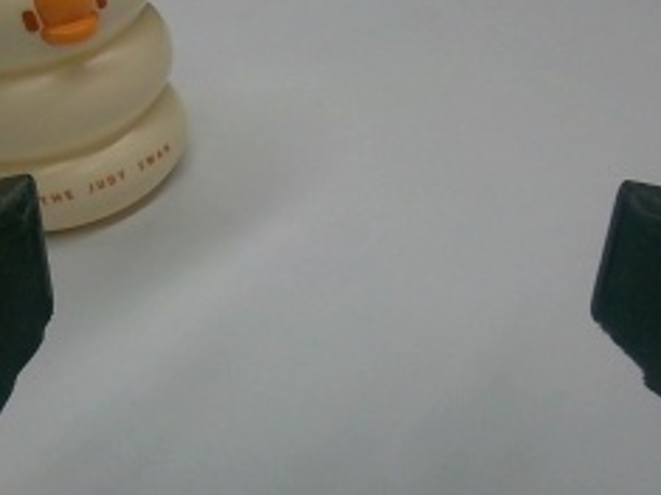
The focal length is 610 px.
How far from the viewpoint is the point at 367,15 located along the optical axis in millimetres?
379

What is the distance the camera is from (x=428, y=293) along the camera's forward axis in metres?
0.199

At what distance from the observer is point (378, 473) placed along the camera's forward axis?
153mm

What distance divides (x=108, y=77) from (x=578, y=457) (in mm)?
178

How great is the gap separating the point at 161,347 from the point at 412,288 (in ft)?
0.268

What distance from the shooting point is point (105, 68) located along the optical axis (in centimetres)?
19.5

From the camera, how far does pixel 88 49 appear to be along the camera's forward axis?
187mm

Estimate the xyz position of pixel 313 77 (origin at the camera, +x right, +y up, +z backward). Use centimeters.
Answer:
(-0.9, 8.9, -31.7)

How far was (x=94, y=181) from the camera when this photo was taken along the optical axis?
0.691ft

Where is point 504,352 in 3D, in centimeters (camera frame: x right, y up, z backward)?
(5.0, -3.0, -18.1)

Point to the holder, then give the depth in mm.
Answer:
(21,54), 176 mm

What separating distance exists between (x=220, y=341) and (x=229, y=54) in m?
0.212

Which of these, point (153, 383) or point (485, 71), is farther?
point (485, 71)

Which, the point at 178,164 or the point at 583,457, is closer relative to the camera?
the point at 583,457

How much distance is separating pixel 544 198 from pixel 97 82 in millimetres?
166

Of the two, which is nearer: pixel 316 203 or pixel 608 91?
pixel 316 203

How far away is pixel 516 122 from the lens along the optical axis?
0.278m

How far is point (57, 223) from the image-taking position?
0.704 ft

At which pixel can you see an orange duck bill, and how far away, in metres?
(60, 7), 0.171 metres
